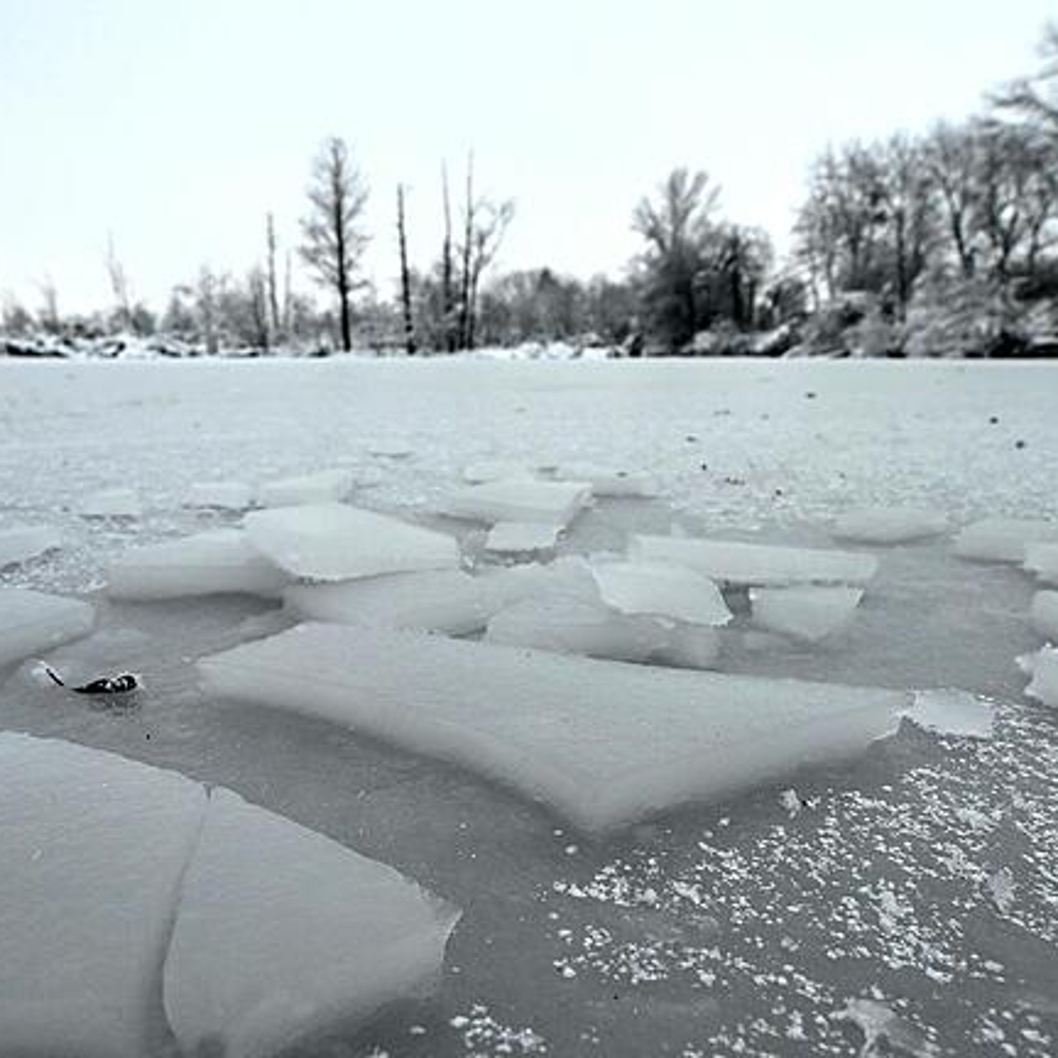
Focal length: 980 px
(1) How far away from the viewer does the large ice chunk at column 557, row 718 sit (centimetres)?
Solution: The camera is 75.4 centimetres from the large ice chunk at column 557, row 718.
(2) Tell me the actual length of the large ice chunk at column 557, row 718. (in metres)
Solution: That's around 0.540 metres.
